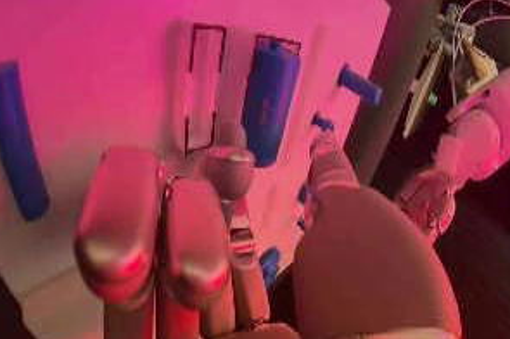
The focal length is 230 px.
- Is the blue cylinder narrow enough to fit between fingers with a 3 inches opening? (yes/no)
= Yes
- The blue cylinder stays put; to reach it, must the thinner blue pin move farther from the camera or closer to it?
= closer
